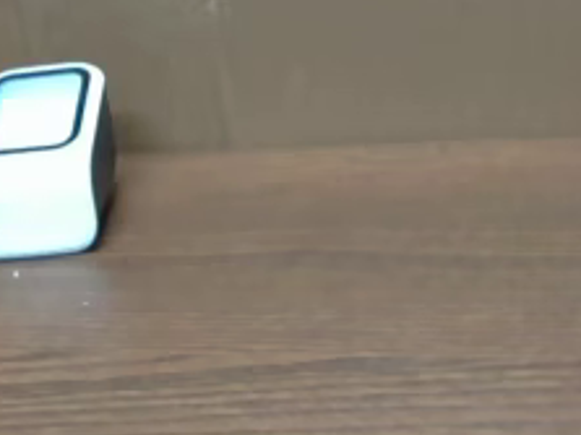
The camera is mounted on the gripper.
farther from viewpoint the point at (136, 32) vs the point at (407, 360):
the point at (136, 32)
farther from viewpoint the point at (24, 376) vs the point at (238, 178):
the point at (238, 178)
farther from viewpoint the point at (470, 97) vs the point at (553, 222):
the point at (470, 97)
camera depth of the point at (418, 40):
59.4 centimeters
